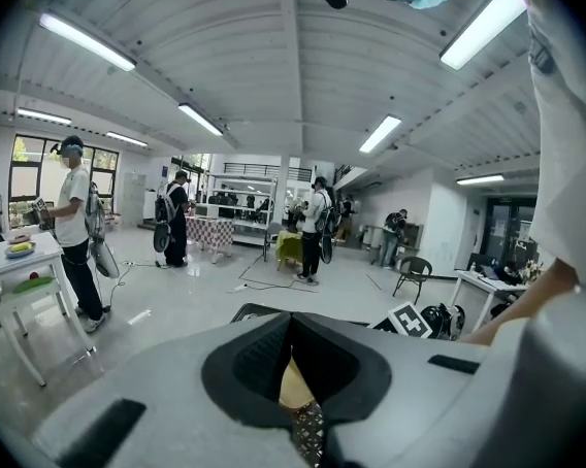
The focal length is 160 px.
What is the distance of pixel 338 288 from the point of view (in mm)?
2383

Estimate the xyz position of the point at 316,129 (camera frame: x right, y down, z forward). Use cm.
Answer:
(48.7, -218.5, 287.9)

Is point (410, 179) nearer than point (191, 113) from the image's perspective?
No

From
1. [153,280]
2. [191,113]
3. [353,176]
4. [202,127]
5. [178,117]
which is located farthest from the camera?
[353,176]

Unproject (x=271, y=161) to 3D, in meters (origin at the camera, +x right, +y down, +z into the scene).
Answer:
(-0.715, -2.488, 5.002)

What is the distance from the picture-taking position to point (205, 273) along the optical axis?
218.1 cm

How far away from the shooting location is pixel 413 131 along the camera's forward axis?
2.071 meters

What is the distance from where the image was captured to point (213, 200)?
12.860 ft

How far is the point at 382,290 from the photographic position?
2438mm

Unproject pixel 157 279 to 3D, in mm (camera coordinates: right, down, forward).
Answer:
(-1871, 629, 1685)

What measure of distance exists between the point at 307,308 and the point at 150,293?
6.344ft

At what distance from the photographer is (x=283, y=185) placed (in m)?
4.185

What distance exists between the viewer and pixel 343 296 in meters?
2.142

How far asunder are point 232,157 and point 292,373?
5.925 m

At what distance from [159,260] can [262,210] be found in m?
2.496

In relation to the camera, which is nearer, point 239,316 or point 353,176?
point 239,316

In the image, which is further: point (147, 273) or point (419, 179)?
point (419, 179)

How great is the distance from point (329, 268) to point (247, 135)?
3782mm

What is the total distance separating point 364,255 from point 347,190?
248.3cm

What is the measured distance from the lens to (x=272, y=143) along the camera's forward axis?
3862 millimetres

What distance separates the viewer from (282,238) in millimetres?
2652

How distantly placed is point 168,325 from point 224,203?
3.454m

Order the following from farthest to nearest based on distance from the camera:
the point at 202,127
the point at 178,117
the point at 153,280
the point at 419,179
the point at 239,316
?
the point at 419,179 > the point at 202,127 > the point at 178,117 > the point at 153,280 > the point at 239,316
